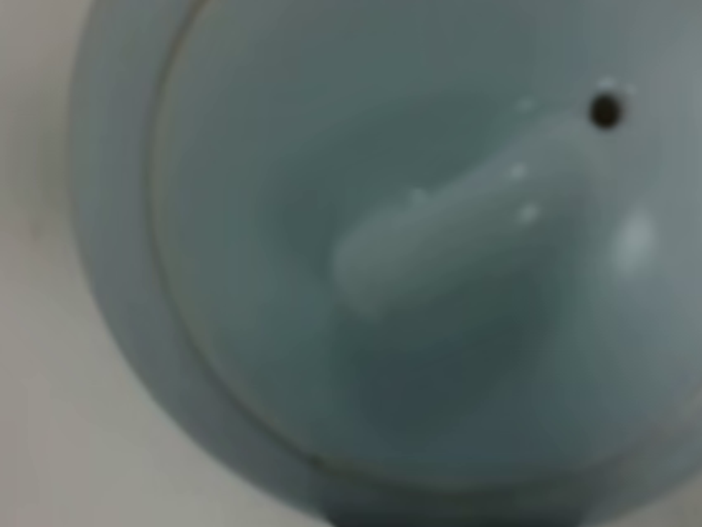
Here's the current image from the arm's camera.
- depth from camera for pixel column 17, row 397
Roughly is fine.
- Around 28 cm.
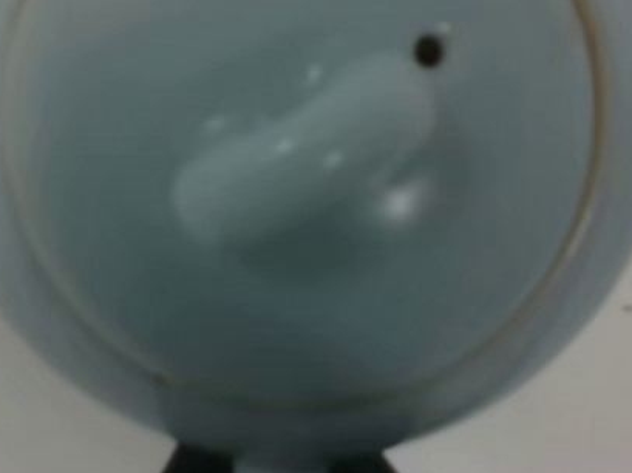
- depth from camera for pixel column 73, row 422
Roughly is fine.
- Around 34 cm.
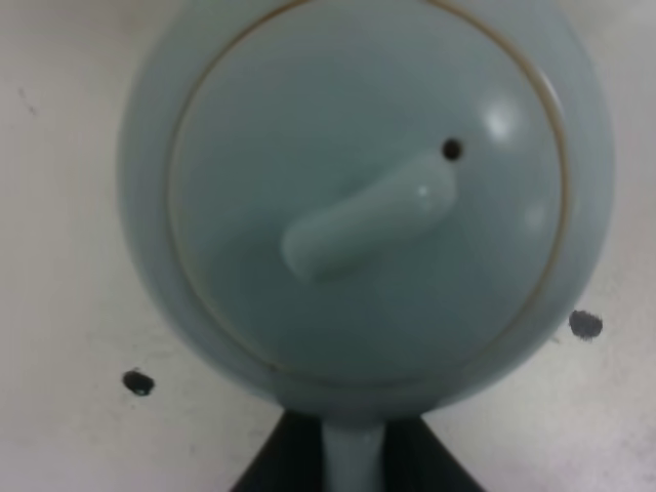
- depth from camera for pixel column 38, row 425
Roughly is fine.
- Around 24 cm.
